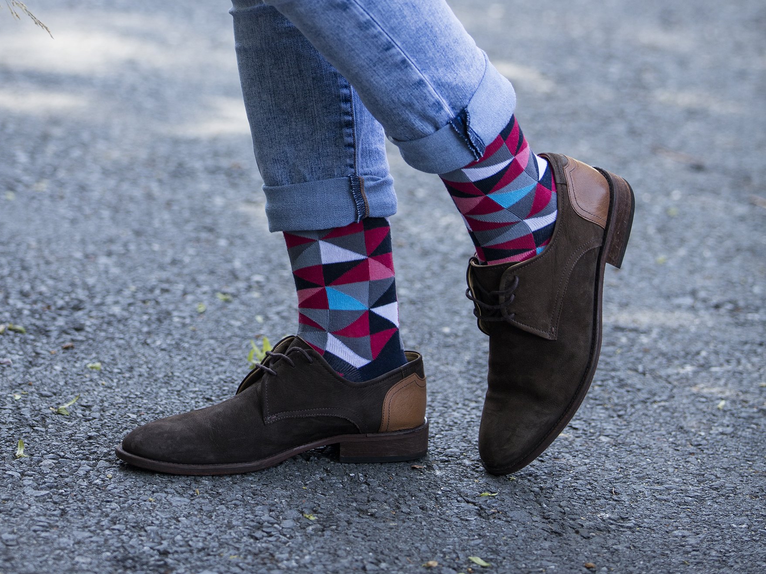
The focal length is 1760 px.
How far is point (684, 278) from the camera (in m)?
2.22
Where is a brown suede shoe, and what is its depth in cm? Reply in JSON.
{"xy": [548, 318], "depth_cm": 162.7}
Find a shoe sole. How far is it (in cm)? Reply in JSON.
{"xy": [341, 442], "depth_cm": 167.8}
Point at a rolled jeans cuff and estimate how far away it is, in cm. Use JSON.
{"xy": [329, 202], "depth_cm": 163.3}
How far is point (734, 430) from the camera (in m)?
1.84
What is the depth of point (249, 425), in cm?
164.9
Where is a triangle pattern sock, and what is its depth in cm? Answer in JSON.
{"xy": [347, 296], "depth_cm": 165.9}
